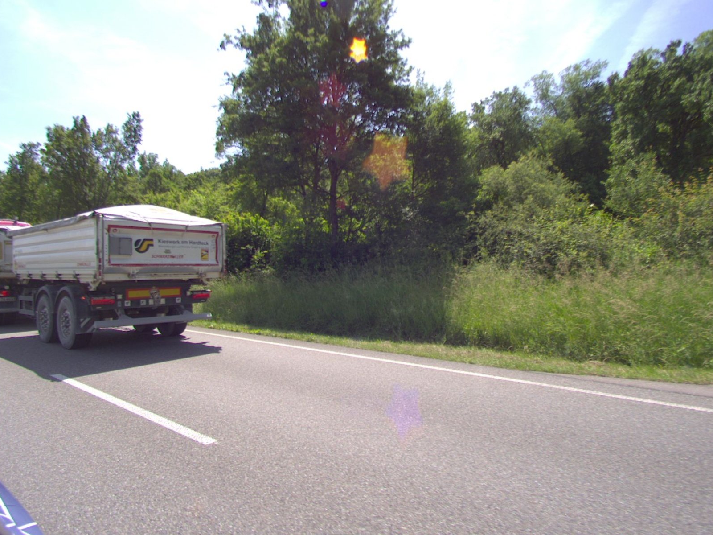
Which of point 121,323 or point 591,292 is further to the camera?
point 591,292

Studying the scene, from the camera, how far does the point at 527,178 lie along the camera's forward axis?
15.5 metres

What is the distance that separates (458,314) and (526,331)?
68.0 inches

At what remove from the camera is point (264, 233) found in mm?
7980

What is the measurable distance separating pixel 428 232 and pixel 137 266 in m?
11.8

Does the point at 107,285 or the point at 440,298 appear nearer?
the point at 107,285

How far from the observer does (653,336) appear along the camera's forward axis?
8447 mm

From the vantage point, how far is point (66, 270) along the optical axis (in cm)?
831

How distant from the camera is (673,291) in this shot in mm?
8929

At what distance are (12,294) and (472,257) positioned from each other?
13.3m

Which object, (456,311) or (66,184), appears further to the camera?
(66,184)

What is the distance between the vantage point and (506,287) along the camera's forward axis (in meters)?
10.7

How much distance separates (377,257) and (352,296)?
20.0ft

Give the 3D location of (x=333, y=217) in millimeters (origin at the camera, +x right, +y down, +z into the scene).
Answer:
(-1001, -2161, 19661)

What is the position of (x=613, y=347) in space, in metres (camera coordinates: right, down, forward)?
(5.05, 1.54, 8.89)

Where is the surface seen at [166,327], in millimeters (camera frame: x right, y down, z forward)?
(-3652, 1110, 8437)

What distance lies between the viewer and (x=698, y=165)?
95.0 ft

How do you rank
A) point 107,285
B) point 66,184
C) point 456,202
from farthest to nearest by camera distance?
point 66,184 → point 456,202 → point 107,285

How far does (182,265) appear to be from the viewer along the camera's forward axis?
686 cm

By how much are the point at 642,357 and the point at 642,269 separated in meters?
2.36

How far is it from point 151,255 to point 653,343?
8912 millimetres

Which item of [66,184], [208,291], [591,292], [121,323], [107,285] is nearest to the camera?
[121,323]

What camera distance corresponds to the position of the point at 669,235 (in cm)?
1198
